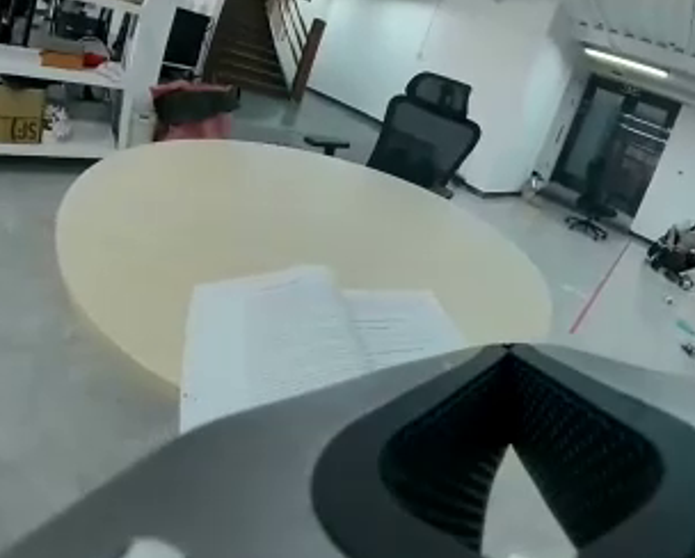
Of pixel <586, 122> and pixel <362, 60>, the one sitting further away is pixel <362, 60>.
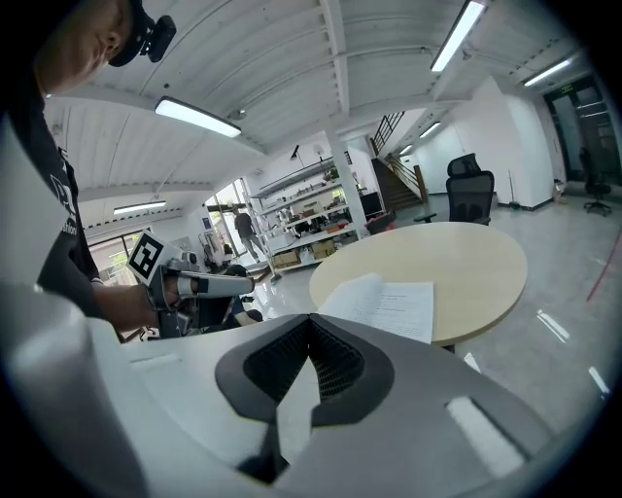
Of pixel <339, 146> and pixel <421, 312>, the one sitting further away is pixel <339, 146>.
